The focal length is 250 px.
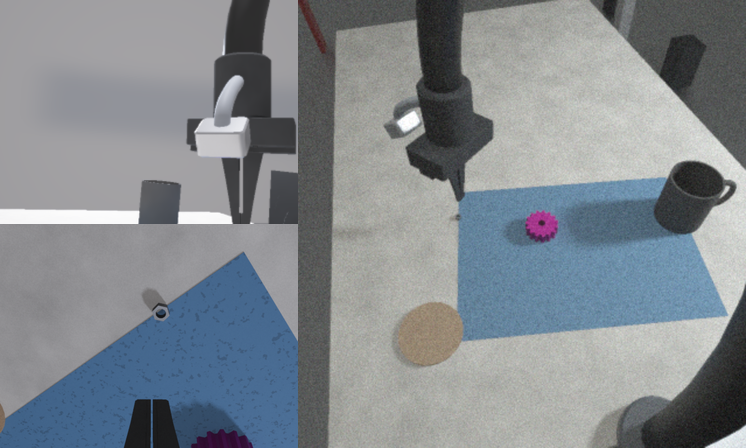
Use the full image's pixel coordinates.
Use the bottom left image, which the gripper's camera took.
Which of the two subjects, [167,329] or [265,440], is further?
[265,440]

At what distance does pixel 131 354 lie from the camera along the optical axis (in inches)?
7.10

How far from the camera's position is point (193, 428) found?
211 mm

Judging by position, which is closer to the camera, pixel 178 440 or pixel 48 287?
pixel 48 287

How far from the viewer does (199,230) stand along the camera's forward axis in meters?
0.14

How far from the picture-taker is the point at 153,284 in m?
0.15

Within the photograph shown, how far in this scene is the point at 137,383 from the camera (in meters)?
0.19

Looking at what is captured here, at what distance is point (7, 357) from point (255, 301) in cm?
17.7

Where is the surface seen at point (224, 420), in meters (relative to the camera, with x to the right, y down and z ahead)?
(0.061, 0.068, 0.205)

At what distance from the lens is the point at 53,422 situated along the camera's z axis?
21.9cm

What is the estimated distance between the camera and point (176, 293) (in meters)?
0.16

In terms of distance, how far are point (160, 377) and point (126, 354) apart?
3.2 centimetres

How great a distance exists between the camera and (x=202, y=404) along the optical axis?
19.8cm

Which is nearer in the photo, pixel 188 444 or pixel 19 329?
pixel 19 329

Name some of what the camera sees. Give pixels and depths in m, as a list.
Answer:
- nut (159,316): 0.161 m

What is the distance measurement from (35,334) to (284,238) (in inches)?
6.53

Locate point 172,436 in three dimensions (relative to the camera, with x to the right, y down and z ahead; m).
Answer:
(0.009, 0.038, 0.097)

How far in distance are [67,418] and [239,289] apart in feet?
0.56
